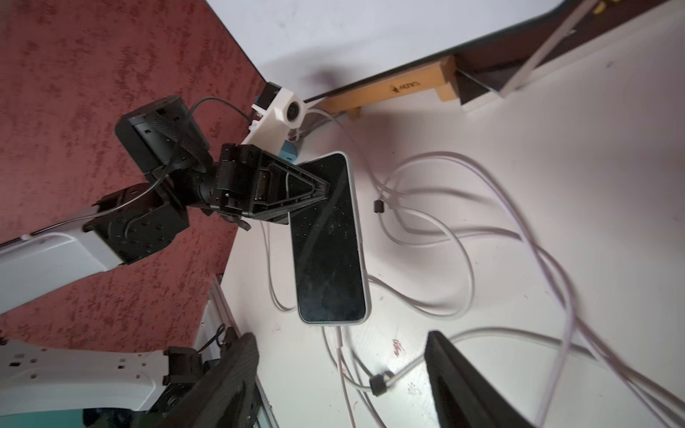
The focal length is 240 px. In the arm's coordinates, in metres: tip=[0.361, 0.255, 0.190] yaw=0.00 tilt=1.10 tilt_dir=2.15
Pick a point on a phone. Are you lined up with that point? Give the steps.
Phone: pixel (327, 240)
Where the gripper would land, going straight down: (490, 330)
Error right in the image ≈ -0.092 m
Error up in the image ≈ 0.071 m
Image right, in the arm's axes = (cos(yaw), sin(yaw)) = (cos(0.00), sin(0.00)) = (1.000, 0.000)
Image up, in the arm's axes = (-sin(yaw), cos(yaw)) = (0.000, 1.000)
Move = error right · image right + error up · image up = -0.092 · (1.000, 0.000) + 0.071 · (0.000, 1.000) = (-0.092, 0.071) m
Goal = tip + move = (0.361, 0.255) + (-0.092, 0.071) = (0.269, 0.326) m
Distance to move = √((-0.092)² + 0.071²) = 0.116 m
Lined up (within 0.02 m)? 0.116 ≥ 0.02, so no
